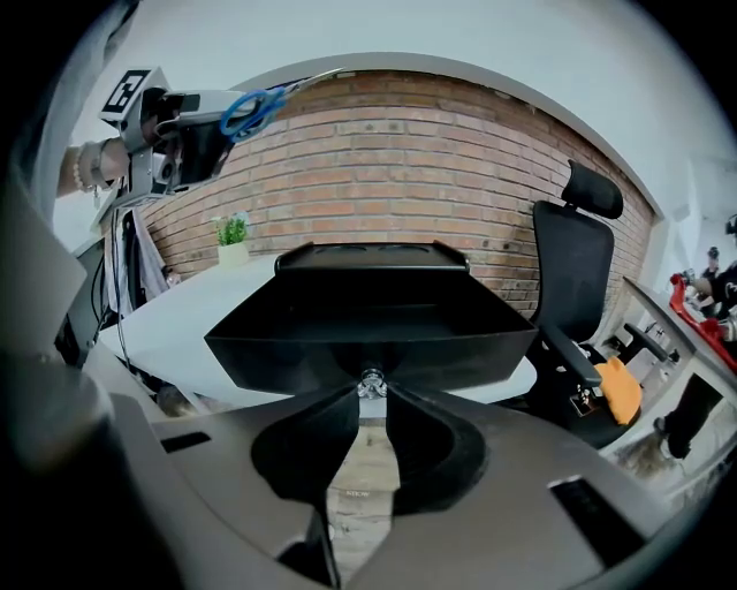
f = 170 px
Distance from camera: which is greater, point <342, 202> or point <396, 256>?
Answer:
Point <342, 202>
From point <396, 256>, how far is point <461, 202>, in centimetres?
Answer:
Approx. 54.9 centimetres
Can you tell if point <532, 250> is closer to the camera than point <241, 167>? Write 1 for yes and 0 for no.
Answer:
0
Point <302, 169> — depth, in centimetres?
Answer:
Approx. 54.9 centimetres
